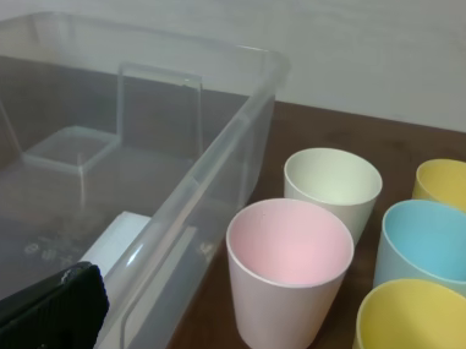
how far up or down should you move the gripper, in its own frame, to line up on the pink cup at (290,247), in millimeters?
107 mm down
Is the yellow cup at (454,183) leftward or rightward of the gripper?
right
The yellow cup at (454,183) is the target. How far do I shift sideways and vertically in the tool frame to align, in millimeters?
145 mm right, 97 mm down
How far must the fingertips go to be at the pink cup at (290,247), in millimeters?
about 191 mm
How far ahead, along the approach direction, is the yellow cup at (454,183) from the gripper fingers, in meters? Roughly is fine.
about 0.24 m
